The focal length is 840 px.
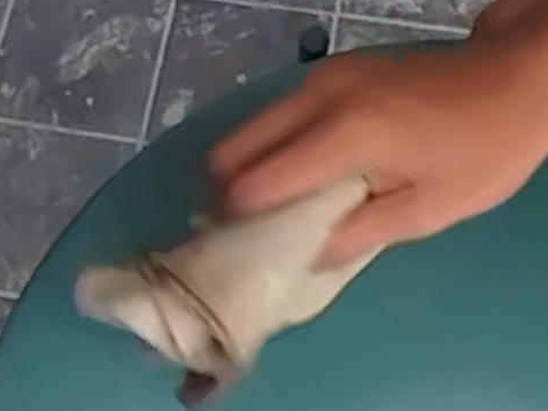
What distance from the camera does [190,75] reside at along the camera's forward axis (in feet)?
3.22

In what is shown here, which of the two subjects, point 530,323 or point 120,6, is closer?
point 530,323

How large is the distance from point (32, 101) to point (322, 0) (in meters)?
0.37

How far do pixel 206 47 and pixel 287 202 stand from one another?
0.73 m

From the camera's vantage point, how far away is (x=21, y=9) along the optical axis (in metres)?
1.00

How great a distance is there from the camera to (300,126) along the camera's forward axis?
30.3cm

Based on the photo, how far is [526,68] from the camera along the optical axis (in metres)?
0.32

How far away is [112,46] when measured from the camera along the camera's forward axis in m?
0.99

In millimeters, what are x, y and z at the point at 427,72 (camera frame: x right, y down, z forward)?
(56, -48, 307)

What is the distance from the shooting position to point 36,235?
92.4cm

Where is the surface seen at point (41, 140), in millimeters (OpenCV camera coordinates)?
(-269, -75, 958)

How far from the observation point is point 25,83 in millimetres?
973

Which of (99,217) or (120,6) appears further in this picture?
(120,6)

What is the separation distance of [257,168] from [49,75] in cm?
74.2

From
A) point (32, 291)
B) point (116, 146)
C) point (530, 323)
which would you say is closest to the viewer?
point (32, 291)

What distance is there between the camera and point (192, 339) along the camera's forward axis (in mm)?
280

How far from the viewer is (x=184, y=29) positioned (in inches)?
39.29

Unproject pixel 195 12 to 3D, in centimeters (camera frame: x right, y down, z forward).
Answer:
(-9.5, -23.6, 101.1)

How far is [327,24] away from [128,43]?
0.792ft

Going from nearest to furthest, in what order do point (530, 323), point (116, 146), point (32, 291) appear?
point (32, 291), point (530, 323), point (116, 146)

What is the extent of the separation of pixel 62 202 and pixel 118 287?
0.66 meters

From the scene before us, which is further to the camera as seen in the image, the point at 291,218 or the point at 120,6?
the point at 120,6
